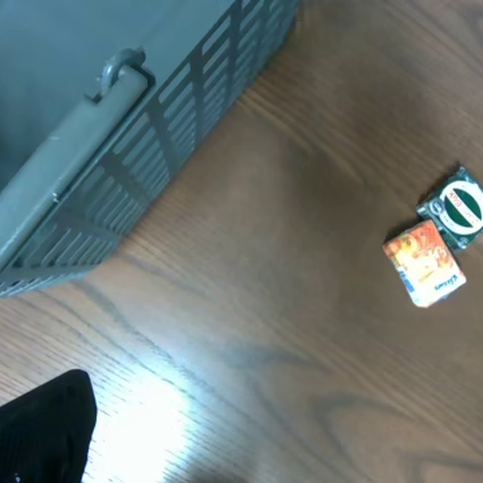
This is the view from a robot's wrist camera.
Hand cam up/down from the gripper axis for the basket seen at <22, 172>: up
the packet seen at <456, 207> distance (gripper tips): 0.395m
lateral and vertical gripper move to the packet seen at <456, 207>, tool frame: 0.160m right, 0.093m down
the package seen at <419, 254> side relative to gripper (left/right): right
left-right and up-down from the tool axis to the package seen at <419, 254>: 0.116m right, 0.127m down
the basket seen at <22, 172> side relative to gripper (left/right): left
